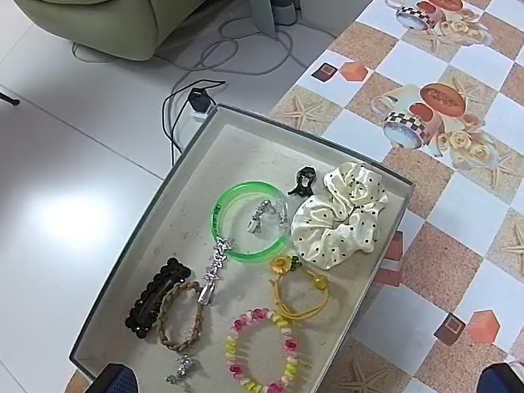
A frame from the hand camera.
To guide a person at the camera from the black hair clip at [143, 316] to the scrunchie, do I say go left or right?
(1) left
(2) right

2

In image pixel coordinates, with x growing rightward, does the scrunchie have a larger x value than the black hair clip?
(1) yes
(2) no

1

